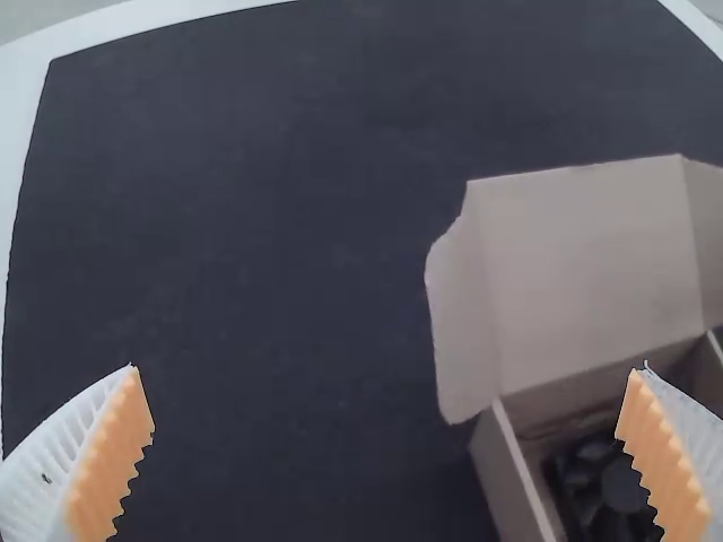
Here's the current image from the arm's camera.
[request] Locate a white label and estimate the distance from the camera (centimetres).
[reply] I don't see any white label in this image.
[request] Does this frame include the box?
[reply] yes
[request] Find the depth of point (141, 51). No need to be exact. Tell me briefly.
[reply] About 75 cm from the camera.
